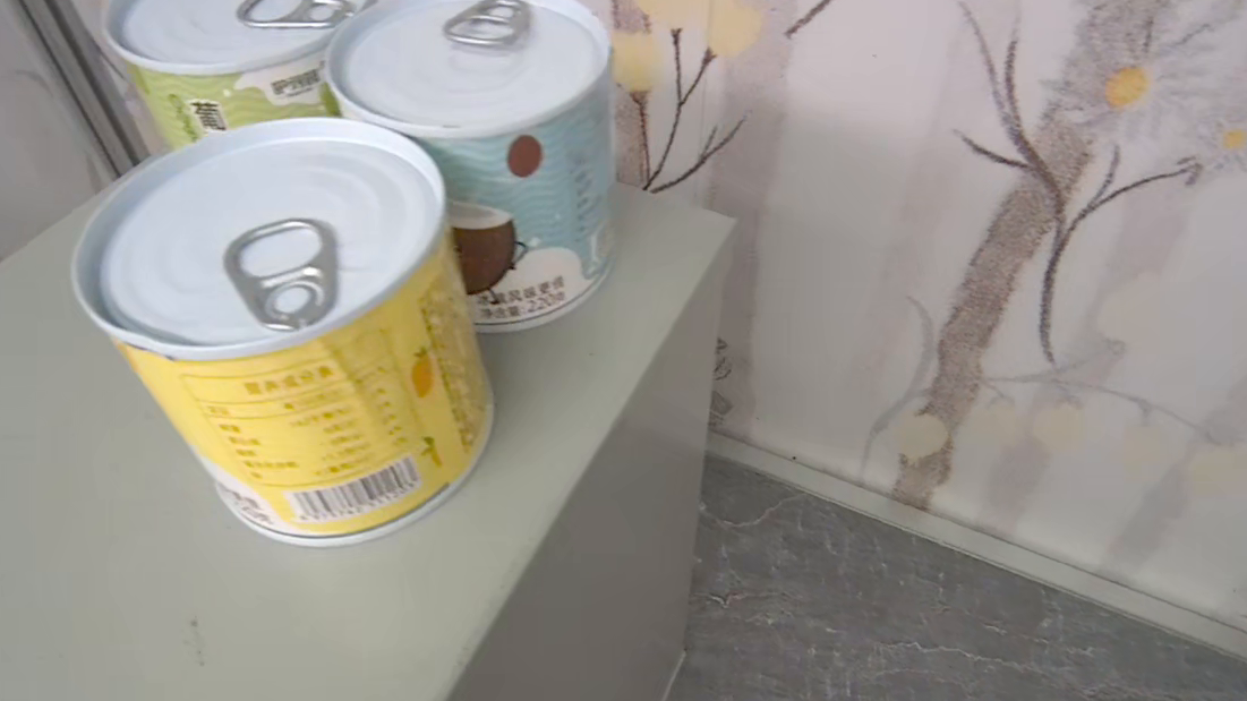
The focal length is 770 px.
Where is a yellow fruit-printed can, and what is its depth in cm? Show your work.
Position in the image: (265, 266)
Edges: (234, 132), (328, 541)
Apparent size = √((328 - 234)² + (541 - 132)²) = 420 px
Real size ≈ 9.5 cm
Depth = focal length × real size / apparent size = 770 × 9.5 / 420 = 17.4 cm
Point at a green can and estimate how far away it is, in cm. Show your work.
Position in the image: (220, 30)
Edges: (122, 60), (355, 12)
Apparent size = √((355 - 122)² + (60 - 12)²) = 238 px
Real size ≈ 6.2 cm
Depth = focal length × real size / apparent size = 770 × 6.2 / 238 = 20.1 cm
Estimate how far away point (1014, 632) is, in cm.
56.4
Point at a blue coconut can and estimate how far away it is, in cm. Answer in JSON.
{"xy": [469, 62], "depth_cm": 20.6}
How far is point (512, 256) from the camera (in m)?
0.213
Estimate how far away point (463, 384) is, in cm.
18.6
